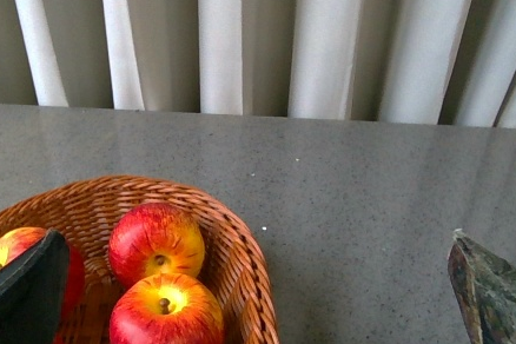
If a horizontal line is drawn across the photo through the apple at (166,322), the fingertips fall above it.
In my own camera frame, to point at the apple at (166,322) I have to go down.
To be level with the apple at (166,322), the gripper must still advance 109 mm.
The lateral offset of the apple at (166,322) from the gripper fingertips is 35 mm left.
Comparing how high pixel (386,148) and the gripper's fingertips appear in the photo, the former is higher.
